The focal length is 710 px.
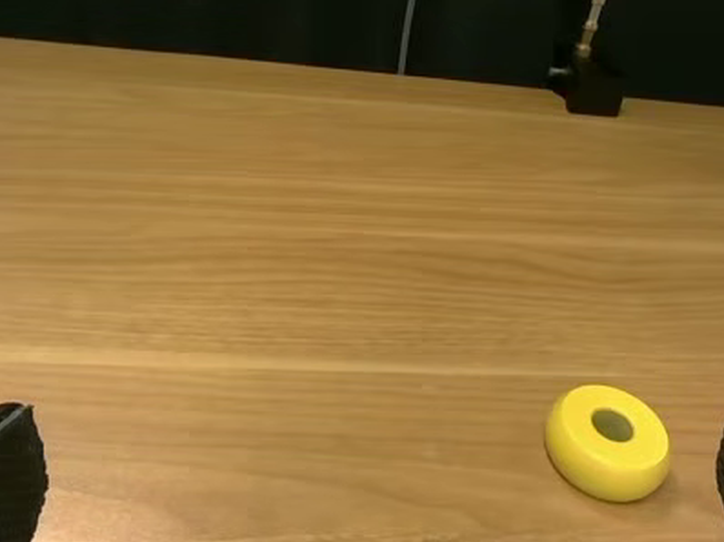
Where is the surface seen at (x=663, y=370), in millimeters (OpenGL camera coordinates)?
(145, -47, -347)

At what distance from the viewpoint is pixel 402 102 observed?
559 mm

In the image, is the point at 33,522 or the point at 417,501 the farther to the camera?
the point at 417,501

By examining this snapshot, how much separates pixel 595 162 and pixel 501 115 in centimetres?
8.8

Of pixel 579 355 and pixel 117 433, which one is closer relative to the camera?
pixel 117 433

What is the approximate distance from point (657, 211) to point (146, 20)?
45.4 cm

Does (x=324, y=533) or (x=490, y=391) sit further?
(x=490, y=391)

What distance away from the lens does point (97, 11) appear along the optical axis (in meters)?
0.609

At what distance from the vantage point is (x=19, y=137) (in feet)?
1.437

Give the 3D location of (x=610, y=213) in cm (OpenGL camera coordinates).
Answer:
(16.2, 3.8, -46.1)

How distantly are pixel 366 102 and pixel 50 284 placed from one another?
0.969 ft

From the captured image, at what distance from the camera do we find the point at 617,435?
11.44 inches

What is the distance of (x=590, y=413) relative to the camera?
0.290 metres

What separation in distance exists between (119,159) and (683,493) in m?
0.350

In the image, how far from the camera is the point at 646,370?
0.345 metres

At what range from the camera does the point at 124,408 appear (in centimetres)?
28.7

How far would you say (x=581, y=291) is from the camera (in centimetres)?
38.8

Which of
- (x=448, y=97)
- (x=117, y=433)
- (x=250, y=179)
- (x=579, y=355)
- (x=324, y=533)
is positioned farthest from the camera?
(x=448, y=97)

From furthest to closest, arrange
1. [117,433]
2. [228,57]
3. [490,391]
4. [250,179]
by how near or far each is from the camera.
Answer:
[228,57], [250,179], [490,391], [117,433]

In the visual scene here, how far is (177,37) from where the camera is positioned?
62.7 centimetres

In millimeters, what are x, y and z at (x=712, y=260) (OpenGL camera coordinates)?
(213, 6, -430)

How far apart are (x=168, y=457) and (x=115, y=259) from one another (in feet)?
0.411

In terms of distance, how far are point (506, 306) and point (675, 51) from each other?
45.8cm
